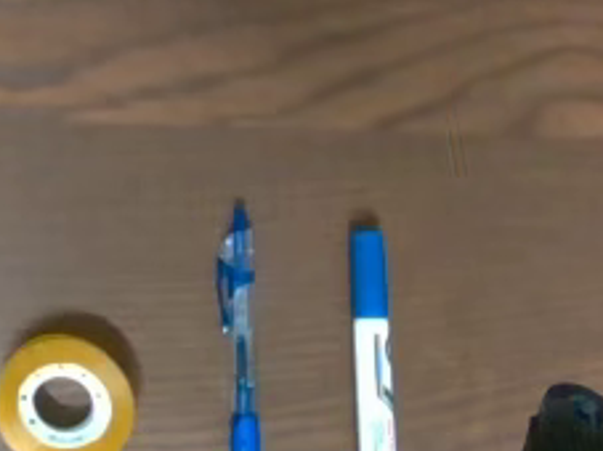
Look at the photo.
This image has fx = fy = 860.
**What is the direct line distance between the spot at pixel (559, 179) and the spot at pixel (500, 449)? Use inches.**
Approximately 5.1 in

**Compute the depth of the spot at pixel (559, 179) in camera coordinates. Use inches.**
Approximately 17.6 in

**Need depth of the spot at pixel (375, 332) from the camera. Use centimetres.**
Approximately 39.6 cm

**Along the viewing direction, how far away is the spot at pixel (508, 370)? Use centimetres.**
Approximately 43.3 cm

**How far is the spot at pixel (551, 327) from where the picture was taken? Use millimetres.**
Approximately 442 mm

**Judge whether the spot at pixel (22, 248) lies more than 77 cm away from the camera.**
No

